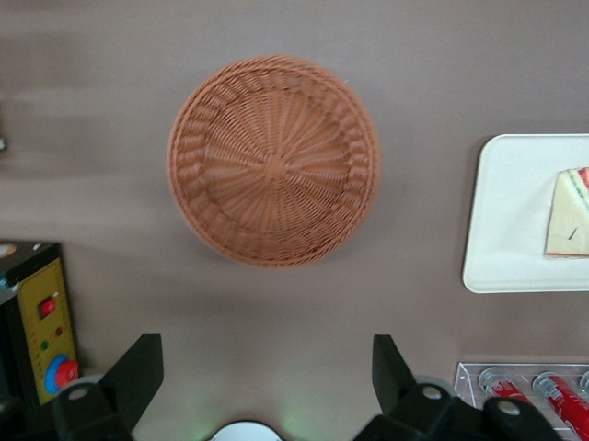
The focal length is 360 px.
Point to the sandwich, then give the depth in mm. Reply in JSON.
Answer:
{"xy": [571, 215], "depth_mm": 536}

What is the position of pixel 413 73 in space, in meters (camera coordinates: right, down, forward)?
(0.167, -0.217, 0.509)

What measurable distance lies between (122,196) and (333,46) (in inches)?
15.21

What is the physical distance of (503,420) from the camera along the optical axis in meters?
0.091

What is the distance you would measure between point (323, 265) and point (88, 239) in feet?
1.261

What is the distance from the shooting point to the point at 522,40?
49.9cm

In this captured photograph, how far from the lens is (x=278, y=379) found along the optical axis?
66.5 cm

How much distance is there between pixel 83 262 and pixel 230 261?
0.243 m

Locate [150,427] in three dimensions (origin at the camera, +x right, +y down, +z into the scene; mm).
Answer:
(-287, 397, 693)

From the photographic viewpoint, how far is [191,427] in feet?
2.283

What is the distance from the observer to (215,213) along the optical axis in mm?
545

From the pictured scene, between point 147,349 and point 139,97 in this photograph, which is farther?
point 139,97

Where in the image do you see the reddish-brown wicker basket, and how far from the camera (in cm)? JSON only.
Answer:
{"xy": [275, 160], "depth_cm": 52.1}

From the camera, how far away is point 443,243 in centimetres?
59.0

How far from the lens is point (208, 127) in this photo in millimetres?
508

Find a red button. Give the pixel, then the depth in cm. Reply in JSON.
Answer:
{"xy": [48, 306], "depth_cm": 54.4}

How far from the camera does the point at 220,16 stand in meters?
0.482

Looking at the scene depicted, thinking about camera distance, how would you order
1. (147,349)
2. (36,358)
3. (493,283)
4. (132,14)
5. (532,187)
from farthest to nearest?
1. (493,283)
2. (532,187)
3. (36,358)
4. (132,14)
5. (147,349)

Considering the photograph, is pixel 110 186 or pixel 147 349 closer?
pixel 147 349

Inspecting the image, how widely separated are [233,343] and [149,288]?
0.175 meters

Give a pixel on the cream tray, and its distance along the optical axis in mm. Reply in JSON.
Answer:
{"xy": [512, 211], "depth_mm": 575}
